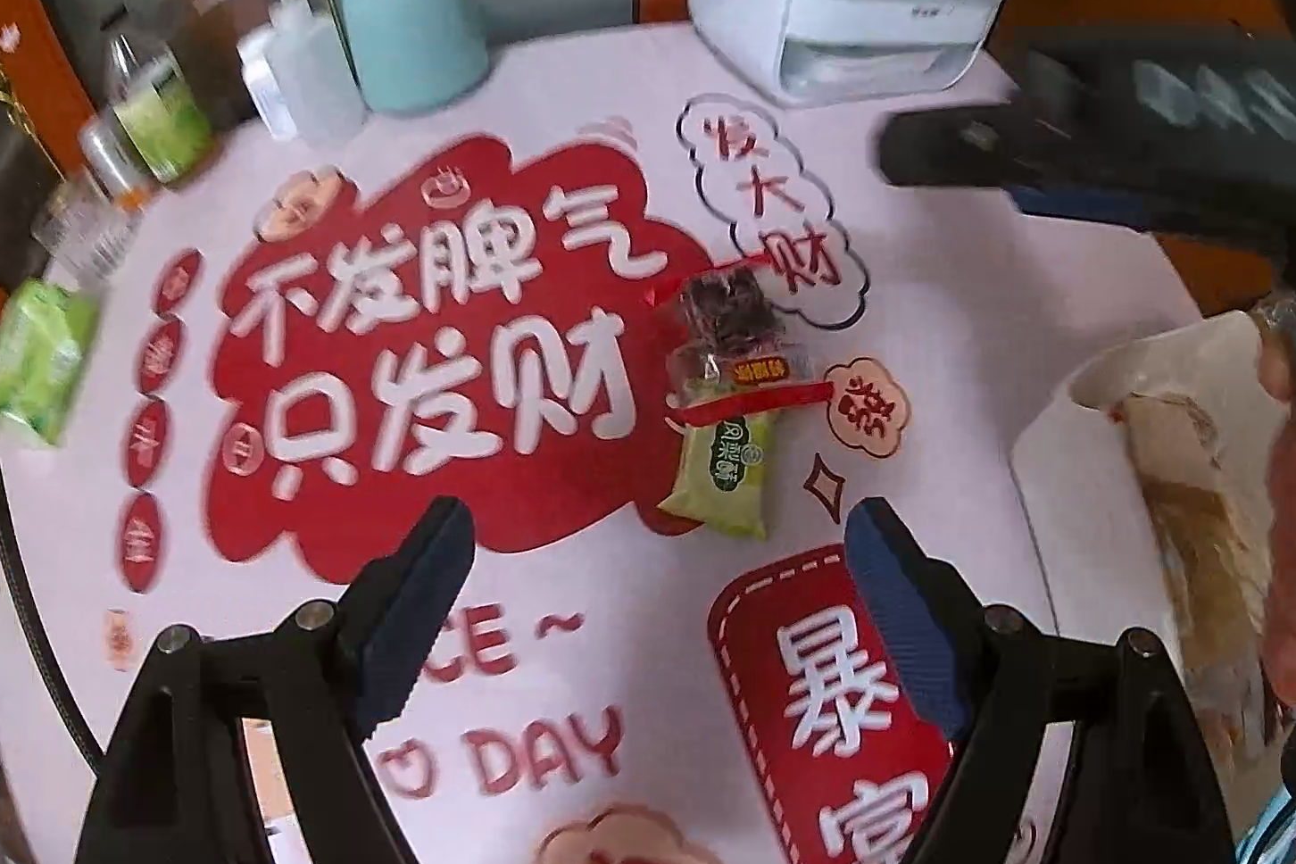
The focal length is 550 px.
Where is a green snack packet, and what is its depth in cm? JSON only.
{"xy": [724, 457], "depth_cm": 23.9}
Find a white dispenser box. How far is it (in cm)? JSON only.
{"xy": [858, 2], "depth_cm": 29.4}
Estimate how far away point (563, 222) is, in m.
0.326
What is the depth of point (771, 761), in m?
0.186
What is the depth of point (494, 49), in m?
0.437
